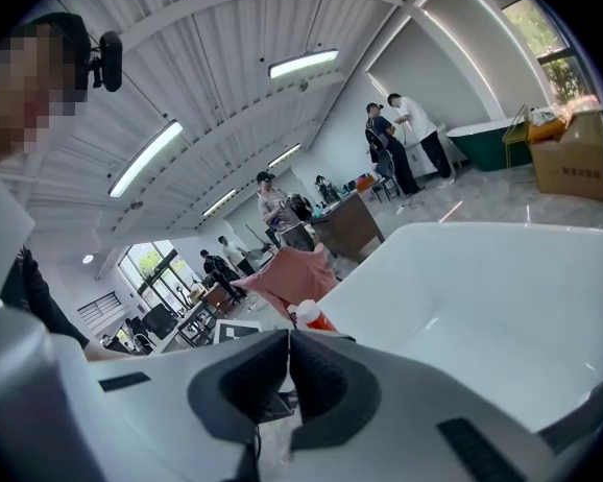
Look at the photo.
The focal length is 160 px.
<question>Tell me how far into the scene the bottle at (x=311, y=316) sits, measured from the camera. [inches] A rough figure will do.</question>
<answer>15 in</answer>
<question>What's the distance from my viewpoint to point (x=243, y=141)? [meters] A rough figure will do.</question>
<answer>3.06 m</answer>
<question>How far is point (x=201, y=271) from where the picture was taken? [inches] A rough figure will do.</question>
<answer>167 in</answer>
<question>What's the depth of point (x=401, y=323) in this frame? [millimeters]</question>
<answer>711 mm</answer>
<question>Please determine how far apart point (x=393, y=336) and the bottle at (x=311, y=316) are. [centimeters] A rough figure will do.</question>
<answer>66 cm</answer>
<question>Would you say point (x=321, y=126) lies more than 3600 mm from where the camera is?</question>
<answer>yes</answer>
